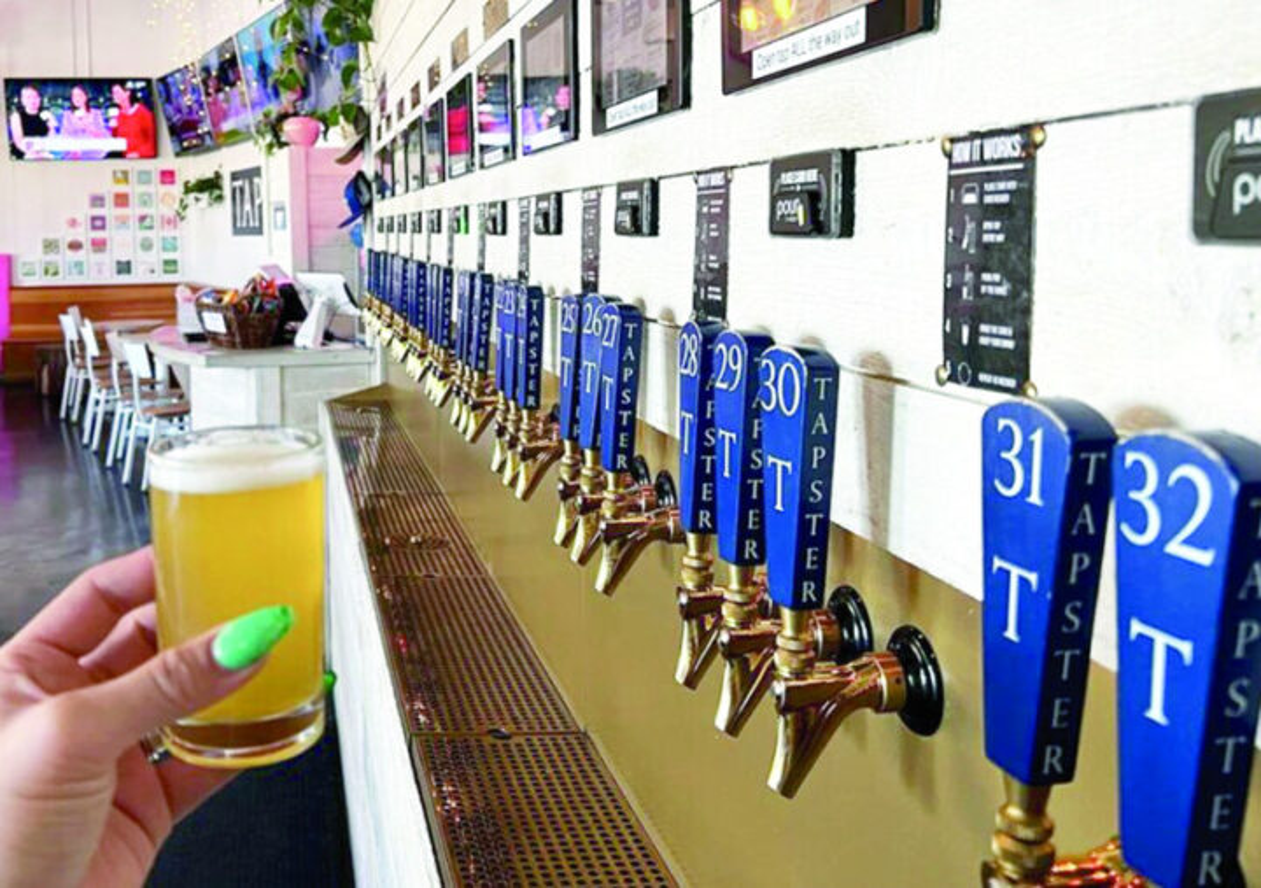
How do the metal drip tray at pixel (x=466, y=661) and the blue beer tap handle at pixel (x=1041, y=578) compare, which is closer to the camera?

blue beer tap handle

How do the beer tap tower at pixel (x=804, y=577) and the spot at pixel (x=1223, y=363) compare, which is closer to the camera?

spot at pixel (x=1223, y=363)

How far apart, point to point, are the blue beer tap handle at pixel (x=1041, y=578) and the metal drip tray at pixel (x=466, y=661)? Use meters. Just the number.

1.201

